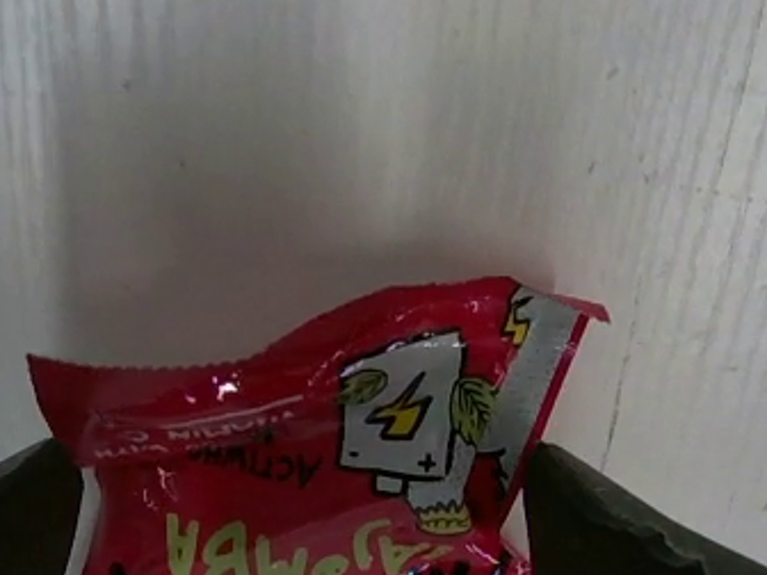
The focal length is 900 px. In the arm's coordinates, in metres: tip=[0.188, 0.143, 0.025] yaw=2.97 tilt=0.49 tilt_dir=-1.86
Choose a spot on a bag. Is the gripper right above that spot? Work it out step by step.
Bag: at (307, 496)
Spot straight below the gripper: (298, 462)
Offset right in the image ≈ 0.001 m
Offset up in the image ≈ -0.004 m
Image right, in the arm's axes = (cos(yaw), sin(yaw)) = (cos(2.97), sin(2.97)) = (-0.985, 0.171)
Image up, in the arm's axes = (-sin(yaw), cos(yaw)) = (-0.171, -0.985)
Move = offset right · image right + offset up · image up = 0.001 · (-0.985, 0.171) + (-0.004) · (-0.171, -0.985) = (0.000, 0.004) m
Goal = tip + move = (0.188, 0.143) + (0.000, 0.004) = (0.188, 0.147) m
Length of the move = √(0.000² + 0.004²) = 0.004 m
Lined up (within 0.02 m)? 0.004 < 0.02, so yes
